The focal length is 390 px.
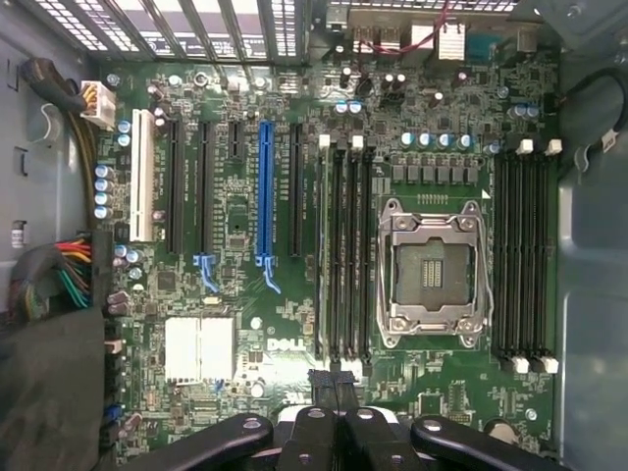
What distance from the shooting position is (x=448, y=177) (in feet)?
0.900

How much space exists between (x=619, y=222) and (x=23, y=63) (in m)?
0.351

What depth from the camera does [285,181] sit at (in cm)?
27.1

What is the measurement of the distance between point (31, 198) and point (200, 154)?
100 mm

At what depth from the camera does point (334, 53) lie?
268 mm

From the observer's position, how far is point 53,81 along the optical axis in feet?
0.674

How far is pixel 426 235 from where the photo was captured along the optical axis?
267mm

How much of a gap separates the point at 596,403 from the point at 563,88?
0.704 ft

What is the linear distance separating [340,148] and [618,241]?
0.178 m

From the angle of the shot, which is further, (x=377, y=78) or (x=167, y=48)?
(x=377, y=78)

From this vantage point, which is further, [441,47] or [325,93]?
[325,93]

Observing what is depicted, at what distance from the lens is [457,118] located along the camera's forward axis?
0.906 feet

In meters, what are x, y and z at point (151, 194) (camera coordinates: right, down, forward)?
(-0.111, -0.031, 0.265)

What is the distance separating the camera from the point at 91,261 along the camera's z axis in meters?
0.243

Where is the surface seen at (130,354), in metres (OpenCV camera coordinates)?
(-0.127, 0.080, 0.267)

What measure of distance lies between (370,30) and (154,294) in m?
0.232

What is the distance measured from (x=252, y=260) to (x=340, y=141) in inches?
3.97

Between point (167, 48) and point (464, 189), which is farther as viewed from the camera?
point (464, 189)

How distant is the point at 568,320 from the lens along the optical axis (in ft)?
0.878

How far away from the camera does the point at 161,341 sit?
0.268 meters

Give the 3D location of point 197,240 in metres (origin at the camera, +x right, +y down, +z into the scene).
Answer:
(-0.079, 0.001, 0.266)
